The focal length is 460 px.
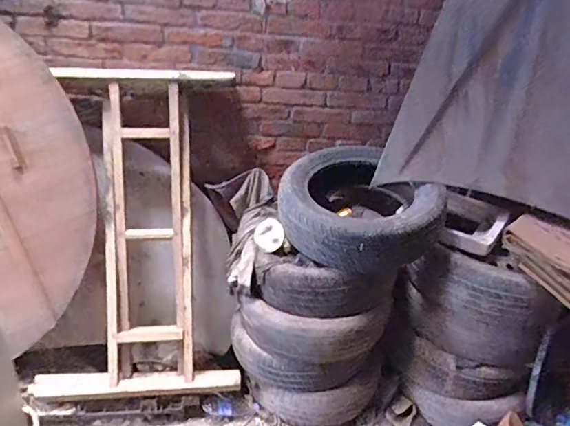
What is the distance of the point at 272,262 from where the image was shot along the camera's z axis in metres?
1.520

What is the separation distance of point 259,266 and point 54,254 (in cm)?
67.1

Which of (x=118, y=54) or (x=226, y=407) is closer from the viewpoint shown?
(x=118, y=54)

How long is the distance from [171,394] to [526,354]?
121.2 centimetres

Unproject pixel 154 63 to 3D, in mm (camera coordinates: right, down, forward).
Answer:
(-395, -453, 1389)

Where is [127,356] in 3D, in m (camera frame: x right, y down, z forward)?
(-0.574, 0.524, 1.675)

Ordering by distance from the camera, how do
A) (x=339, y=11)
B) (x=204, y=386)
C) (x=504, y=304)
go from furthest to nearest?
(x=204, y=386), (x=504, y=304), (x=339, y=11)

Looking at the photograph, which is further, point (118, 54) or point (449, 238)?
point (449, 238)

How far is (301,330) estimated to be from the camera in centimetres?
155.7

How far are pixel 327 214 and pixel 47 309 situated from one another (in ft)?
3.259

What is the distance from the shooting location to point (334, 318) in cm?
153.7

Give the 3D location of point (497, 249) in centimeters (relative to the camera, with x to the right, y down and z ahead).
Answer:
(68.4, 11.9, 147.8)

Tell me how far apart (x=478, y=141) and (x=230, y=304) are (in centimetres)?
107.2

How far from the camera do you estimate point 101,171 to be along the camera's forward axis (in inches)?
56.44

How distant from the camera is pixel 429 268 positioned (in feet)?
5.036

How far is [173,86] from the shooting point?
1.374 m

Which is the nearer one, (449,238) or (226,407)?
(449,238)

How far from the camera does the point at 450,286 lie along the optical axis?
1523 millimetres

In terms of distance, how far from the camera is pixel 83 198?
4.712 ft

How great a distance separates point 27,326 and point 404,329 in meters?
1.301

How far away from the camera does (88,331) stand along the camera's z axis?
1.701 m

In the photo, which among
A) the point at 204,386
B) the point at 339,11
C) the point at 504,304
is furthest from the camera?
the point at 204,386

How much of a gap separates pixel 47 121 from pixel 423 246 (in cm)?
120.8
